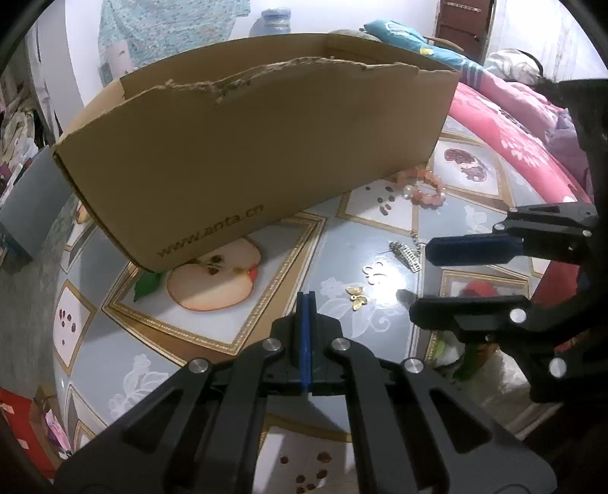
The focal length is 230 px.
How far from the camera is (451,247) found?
114 mm

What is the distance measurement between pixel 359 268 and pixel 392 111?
0.11 meters

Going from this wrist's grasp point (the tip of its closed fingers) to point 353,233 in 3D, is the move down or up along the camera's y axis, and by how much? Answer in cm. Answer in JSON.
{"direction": "up", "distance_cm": 4.1}

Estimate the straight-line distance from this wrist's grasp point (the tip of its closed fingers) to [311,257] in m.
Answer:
0.04

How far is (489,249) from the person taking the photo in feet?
0.33

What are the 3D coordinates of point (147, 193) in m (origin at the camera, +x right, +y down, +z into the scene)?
(-0.078, -0.024, 0.094)

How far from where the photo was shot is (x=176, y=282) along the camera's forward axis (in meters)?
0.14

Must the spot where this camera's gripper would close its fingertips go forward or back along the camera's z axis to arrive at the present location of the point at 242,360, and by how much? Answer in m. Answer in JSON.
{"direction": "back", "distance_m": 0.059}

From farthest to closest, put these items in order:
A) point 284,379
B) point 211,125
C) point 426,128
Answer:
point 426,128, point 211,125, point 284,379

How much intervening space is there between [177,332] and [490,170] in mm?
364

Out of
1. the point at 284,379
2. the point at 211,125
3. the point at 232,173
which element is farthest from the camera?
the point at 232,173

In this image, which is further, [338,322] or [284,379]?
[338,322]

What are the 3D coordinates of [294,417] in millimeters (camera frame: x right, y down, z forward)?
(-6, 91, 96)

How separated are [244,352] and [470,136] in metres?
0.38

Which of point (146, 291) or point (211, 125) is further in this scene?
point (146, 291)

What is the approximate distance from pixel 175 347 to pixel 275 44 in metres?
0.35

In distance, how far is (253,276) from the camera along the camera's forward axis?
0.14 metres

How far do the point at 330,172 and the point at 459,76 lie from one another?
16.7 centimetres

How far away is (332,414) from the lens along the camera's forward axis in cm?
9.8

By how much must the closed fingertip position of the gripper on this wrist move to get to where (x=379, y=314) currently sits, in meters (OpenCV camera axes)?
(0.045, 0.009, 0.001)

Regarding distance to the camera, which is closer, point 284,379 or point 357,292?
point 284,379

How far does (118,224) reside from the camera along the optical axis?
0.09 metres

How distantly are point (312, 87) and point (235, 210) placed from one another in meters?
0.08

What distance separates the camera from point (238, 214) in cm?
14.2

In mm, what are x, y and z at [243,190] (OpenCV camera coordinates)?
(-36, -30, 130)

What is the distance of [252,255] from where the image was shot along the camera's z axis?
0.15 meters

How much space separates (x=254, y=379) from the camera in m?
0.06
